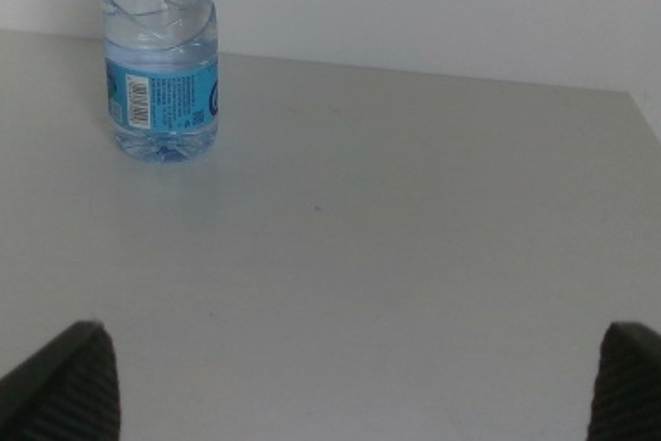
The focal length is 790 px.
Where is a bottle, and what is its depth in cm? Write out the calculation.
Position in the image: (157, 6)
Opposite edges: (103, 13), (215, 13)
Span in pixels = 215 - 103 = 112 px
Physical span ≈ 6.5 cm
Depth = focal length · physical span / span in pixels = 790 · 6.5 / 112 = 45.8 cm
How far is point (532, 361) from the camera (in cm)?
35.8
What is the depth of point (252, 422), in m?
0.314
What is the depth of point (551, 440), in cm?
31.8
